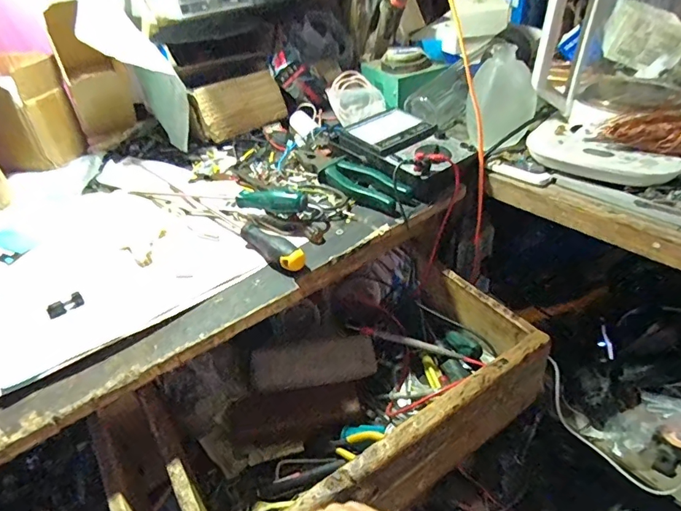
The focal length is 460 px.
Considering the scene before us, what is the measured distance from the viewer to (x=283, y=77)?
0.71 m

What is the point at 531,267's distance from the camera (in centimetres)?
90.9

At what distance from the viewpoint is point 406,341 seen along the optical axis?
58.4 centimetres

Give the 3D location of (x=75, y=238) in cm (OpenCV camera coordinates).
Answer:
(-34.5, -2.2, 59.3)

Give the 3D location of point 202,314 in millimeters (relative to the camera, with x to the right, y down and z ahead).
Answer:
(-141, 60, 470)

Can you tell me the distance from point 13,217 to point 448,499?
998 mm

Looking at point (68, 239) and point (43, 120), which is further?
point (43, 120)

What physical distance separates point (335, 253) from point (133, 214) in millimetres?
292

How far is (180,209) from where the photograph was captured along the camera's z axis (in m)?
0.62

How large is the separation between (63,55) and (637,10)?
0.84 m

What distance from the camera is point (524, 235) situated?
2.912ft

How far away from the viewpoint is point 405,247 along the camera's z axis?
2.103 ft

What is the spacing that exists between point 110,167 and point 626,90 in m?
0.74

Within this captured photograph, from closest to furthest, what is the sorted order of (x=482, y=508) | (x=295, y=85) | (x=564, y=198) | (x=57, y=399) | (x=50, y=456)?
(x=57, y=399) < (x=50, y=456) < (x=564, y=198) < (x=295, y=85) < (x=482, y=508)

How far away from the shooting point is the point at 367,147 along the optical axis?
0.62 meters

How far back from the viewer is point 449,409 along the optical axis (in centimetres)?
45.0

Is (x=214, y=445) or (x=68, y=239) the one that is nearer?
(x=214, y=445)

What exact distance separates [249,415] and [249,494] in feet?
0.28

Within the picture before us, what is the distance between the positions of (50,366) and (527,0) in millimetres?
1047

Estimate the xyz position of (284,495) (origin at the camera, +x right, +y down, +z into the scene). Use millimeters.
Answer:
(-60, 255, 492)

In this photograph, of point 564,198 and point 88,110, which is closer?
point 564,198

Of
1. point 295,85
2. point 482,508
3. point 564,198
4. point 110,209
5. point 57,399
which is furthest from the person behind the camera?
point 482,508

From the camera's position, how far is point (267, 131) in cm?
74.4
